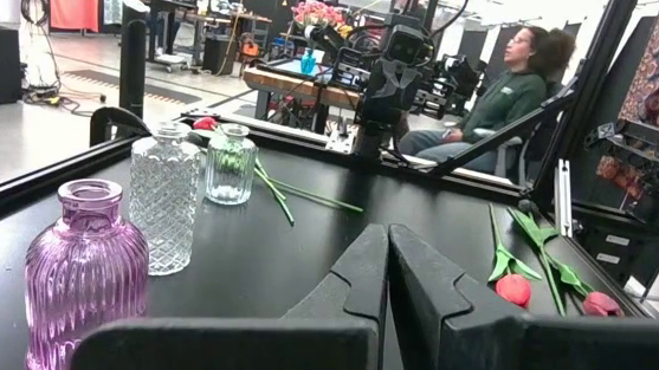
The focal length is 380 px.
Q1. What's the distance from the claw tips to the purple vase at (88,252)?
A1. Roughly 18.8 centimeters

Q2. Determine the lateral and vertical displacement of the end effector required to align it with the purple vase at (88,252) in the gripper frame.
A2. Left: 15.8 centimeters, then down: 5.6 centimeters

